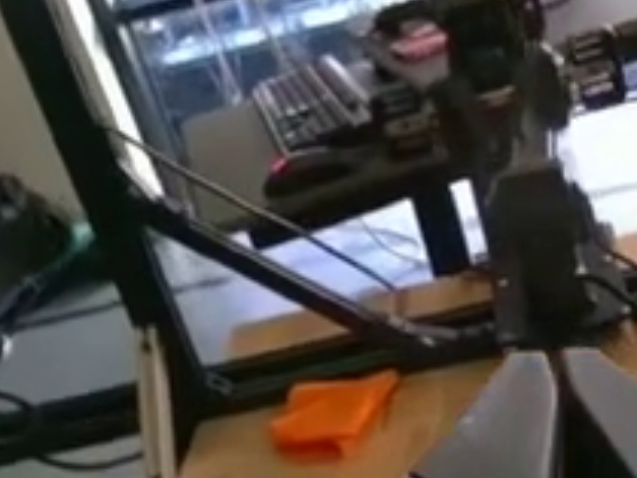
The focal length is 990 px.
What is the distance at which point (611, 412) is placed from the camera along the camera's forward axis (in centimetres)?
8.4

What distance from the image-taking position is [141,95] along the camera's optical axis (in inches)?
160.62

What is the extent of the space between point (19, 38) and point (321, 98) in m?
0.78

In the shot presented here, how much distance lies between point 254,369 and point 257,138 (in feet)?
2.13

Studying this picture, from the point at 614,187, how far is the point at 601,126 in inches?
24.29

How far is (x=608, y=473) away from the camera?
7.8 cm

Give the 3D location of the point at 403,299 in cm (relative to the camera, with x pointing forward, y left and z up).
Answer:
(107.4, -9.6, -6.6)

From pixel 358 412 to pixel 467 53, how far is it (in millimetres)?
329

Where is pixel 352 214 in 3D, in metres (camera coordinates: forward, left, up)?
(1.308, -0.049, 0.032)

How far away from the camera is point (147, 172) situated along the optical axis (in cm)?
95.1

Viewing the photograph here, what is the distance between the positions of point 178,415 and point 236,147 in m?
0.69

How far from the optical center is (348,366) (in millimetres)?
955

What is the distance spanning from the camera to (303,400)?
0.92 metres

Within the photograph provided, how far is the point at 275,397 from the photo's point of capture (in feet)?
3.14

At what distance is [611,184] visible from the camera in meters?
3.22

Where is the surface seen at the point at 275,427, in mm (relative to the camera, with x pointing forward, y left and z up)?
(886, 33, -165)

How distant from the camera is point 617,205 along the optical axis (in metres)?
3.06
